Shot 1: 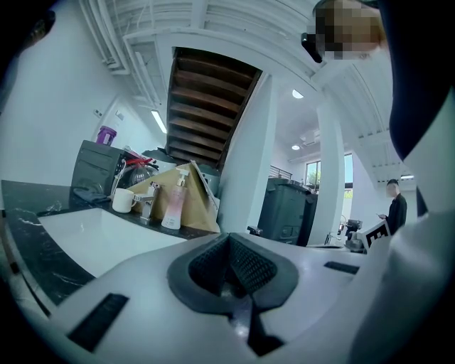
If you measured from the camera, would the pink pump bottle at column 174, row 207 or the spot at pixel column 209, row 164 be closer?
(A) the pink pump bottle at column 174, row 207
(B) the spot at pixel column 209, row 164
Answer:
A
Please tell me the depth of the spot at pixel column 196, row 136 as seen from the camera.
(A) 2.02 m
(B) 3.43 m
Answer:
A
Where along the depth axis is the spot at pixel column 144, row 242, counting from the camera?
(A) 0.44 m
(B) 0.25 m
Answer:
B
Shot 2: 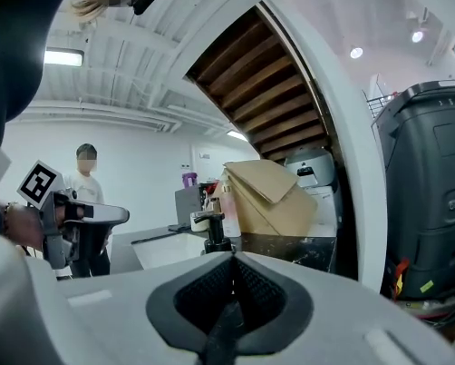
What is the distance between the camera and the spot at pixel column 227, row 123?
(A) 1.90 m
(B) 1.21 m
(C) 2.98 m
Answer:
C
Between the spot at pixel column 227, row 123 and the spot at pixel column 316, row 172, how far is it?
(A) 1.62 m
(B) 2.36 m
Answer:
B
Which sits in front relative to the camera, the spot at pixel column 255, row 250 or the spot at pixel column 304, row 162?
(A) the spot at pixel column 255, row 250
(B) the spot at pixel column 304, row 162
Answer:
A
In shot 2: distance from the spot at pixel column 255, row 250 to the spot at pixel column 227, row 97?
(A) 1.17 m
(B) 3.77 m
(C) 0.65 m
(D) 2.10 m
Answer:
D
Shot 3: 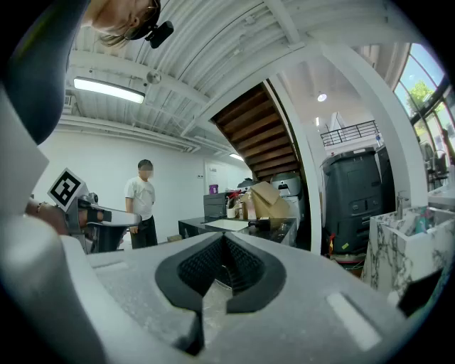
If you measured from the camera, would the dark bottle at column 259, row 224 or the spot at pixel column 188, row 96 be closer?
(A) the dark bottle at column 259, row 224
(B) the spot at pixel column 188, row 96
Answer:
A
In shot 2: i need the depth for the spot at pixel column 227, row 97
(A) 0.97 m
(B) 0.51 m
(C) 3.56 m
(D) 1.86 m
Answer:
D
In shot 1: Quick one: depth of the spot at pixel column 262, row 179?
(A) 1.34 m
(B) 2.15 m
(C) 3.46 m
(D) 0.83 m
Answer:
D
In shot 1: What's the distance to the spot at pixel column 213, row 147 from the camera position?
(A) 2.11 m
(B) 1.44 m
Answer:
A
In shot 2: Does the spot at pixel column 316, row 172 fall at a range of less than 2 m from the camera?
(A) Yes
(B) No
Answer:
A
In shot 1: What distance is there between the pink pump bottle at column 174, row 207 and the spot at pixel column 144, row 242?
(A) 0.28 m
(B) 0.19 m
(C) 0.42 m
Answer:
B
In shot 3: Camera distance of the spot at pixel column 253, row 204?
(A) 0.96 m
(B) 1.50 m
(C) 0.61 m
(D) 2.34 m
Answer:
A
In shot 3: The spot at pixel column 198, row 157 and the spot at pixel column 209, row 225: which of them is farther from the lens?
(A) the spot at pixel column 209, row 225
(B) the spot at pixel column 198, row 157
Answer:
B
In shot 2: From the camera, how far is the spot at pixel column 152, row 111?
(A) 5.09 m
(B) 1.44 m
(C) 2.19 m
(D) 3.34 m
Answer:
C
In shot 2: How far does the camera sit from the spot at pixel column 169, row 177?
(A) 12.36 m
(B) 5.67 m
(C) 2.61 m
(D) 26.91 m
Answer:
C
